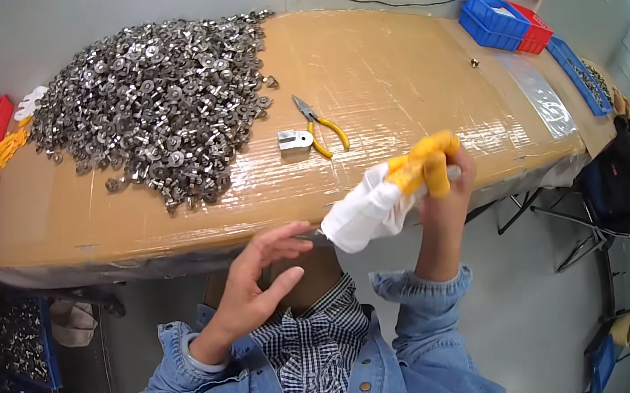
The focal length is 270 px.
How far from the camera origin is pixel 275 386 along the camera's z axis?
26.1 cm

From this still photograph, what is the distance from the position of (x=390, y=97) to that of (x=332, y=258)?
338 mm

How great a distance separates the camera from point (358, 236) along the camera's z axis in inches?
10.87

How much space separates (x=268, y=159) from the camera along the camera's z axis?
36.9 centimetres

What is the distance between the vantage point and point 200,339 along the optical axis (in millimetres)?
281

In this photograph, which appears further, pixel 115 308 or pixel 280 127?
pixel 115 308

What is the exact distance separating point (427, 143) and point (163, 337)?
418mm

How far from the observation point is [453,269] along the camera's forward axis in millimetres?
300

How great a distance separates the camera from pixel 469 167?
0.759 feet

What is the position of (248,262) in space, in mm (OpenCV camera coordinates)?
(-66, 68, 262)

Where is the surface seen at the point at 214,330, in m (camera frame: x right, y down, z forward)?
(-0.110, 0.156, 0.267)

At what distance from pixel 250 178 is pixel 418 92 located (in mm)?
337

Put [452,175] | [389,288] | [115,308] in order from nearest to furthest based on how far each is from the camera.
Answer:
1. [452,175]
2. [389,288]
3. [115,308]

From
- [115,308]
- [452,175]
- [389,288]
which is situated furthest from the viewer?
[115,308]

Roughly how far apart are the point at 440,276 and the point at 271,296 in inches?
7.95

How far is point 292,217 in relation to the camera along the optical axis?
348 millimetres

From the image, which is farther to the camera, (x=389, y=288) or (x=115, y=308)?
(x=115, y=308)

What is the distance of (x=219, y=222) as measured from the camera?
1.086 feet

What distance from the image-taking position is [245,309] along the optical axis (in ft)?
0.847

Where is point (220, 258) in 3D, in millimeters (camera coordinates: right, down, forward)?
(-126, 86, 346)

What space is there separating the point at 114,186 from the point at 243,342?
32.0 cm

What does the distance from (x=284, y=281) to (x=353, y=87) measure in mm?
334
